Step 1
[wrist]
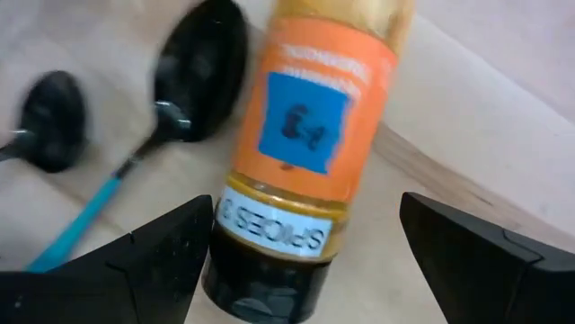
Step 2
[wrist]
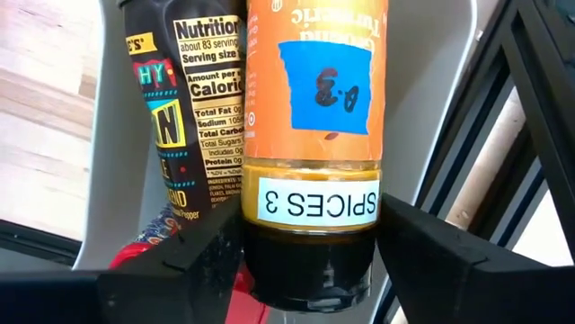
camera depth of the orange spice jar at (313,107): 3.3 inches
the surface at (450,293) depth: 2.5 inches
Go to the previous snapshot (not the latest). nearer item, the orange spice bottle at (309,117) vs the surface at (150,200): The orange spice bottle at (309,117)
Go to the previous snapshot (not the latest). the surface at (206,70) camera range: 4.6 inches
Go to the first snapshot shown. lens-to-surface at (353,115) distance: 3.4 inches
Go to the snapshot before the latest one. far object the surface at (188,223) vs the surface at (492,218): The surface at (492,218)
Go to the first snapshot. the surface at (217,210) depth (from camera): 3.8 inches
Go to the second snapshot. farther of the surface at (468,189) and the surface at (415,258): The surface at (468,189)
